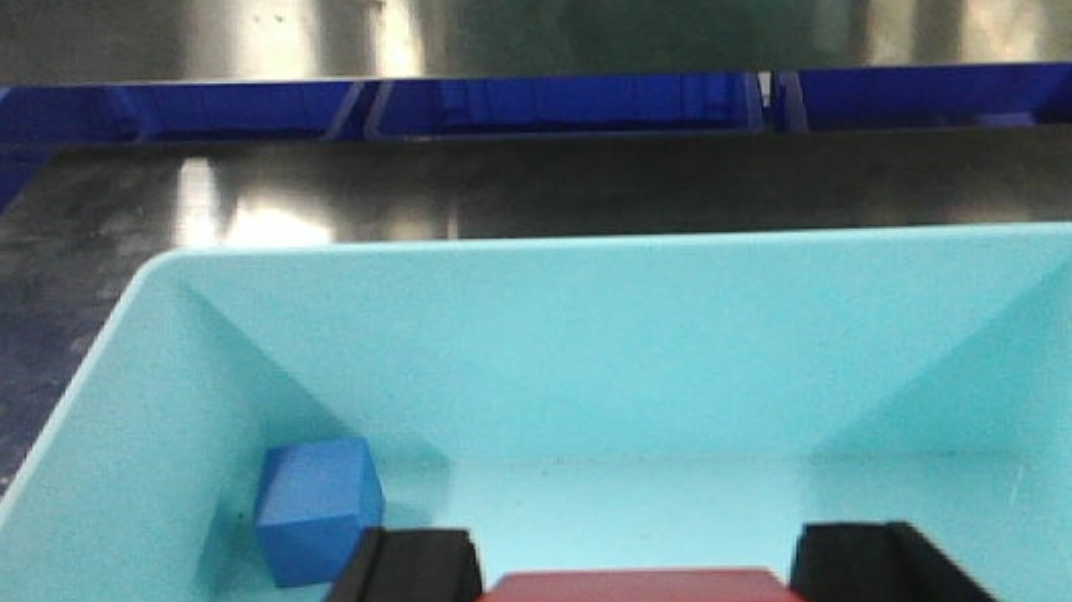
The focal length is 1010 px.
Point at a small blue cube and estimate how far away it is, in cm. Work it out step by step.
Position in the image: (319, 490)
Opposite edges: (256, 520), (383, 502)
Size in the image = √((383 − 256)² + (520 − 502)²) = 128 px
Real size ≈ 4.6 cm
Distance from the camera = focal length × real size / size in the image = 1010 × 4.6 / 128 = 36.3 cm
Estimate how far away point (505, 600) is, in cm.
9.4
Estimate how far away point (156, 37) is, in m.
0.53
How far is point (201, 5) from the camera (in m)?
0.52
